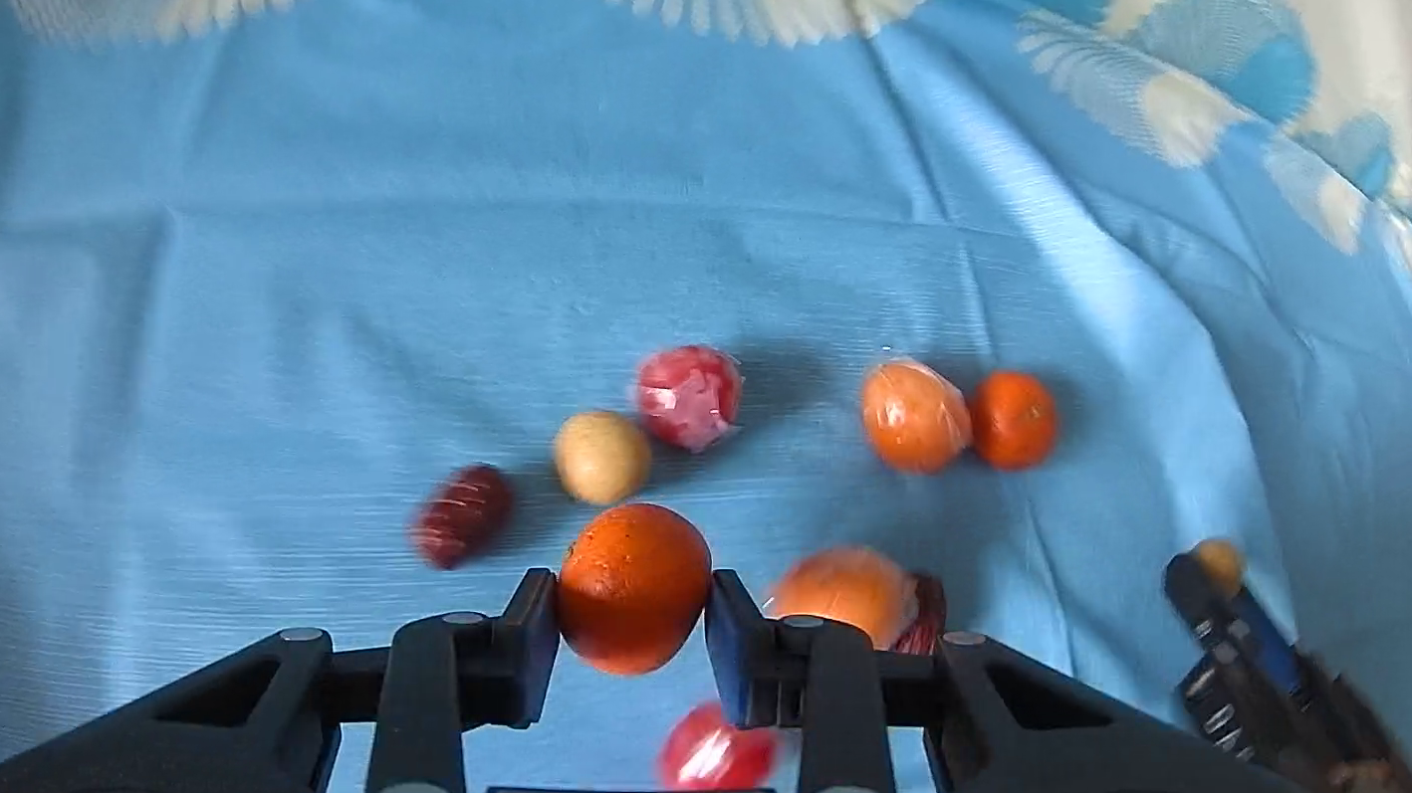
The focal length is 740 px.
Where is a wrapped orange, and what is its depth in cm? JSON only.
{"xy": [914, 416], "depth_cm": 23.3}
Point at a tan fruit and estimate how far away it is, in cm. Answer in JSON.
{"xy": [603, 456], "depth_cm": 20.7}
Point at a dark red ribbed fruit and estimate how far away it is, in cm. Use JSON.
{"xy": [464, 515], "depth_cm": 19.8}
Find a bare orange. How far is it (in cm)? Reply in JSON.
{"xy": [1014, 418], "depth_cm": 24.3}
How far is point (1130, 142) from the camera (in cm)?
37.1
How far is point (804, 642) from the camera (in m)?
0.100
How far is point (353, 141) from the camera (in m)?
0.253
